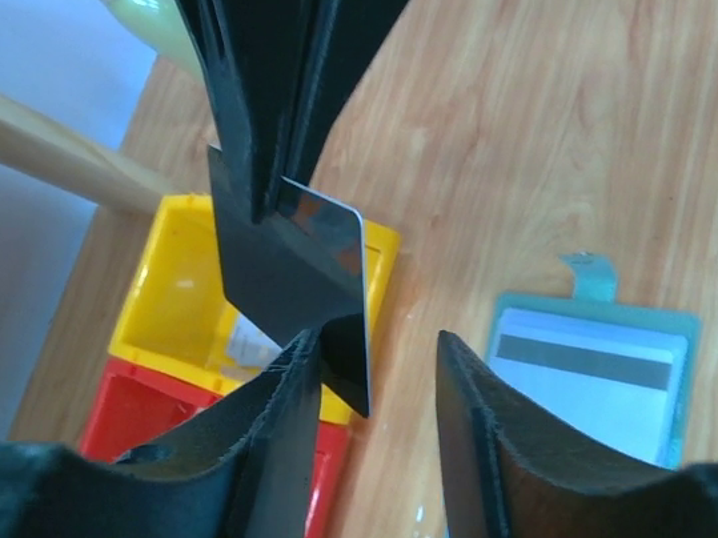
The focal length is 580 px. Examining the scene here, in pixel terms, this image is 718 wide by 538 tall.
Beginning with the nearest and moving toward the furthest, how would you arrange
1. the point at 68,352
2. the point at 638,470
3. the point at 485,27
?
the point at 638,470 → the point at 485,27 → the point at 68,352

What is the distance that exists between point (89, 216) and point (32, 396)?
20.3cm

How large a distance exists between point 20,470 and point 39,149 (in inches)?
17.16

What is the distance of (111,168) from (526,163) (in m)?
0.292

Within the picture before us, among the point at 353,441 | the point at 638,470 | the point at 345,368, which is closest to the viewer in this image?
the point at 638,470

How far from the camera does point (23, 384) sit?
2.076ft

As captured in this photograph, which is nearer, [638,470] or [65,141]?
[638,470]

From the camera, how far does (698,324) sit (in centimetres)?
25.9

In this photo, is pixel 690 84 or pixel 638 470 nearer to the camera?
pixel 638 470

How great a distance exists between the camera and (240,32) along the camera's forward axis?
0.373 feet

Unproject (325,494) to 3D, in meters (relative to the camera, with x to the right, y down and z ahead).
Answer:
(-0.019, 0.128, 0.325)

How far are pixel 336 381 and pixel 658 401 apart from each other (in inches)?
7.10

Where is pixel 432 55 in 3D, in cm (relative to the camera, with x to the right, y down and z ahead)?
(5.4, -15.5, 41.8)

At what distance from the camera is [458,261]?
0.351m

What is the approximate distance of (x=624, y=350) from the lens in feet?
0.879

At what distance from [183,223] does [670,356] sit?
0.328 m

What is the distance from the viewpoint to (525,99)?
0.358 m

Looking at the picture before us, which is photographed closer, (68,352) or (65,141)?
(65,141)

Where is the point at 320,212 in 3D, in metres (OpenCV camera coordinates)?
(-0.008, -0.012, 0.128)

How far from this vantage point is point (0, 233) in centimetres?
60.3

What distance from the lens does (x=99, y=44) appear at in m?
0.658

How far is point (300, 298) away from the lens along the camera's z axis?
0.147 meters

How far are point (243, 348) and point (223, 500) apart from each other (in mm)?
384
